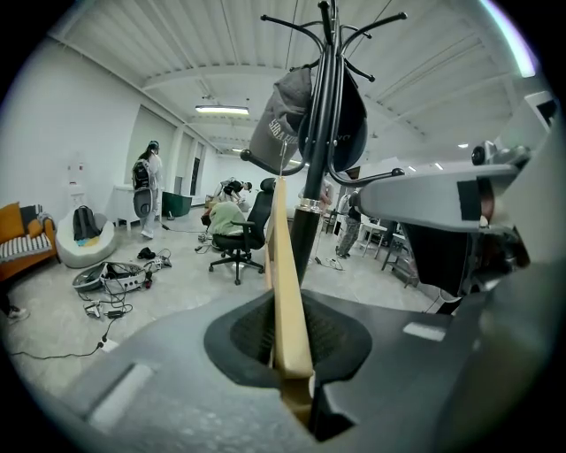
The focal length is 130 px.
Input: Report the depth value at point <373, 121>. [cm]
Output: Maybe 200.1cm.
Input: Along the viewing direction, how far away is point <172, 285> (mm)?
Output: Maybe 1083mm.
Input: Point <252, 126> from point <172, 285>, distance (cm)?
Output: Just about 398.7cm.
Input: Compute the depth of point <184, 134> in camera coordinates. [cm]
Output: Somewhere near 326.6cm.
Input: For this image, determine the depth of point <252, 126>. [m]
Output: The camera is 3.170m from point <252, 126>.
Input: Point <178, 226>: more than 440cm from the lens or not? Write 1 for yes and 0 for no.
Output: 0
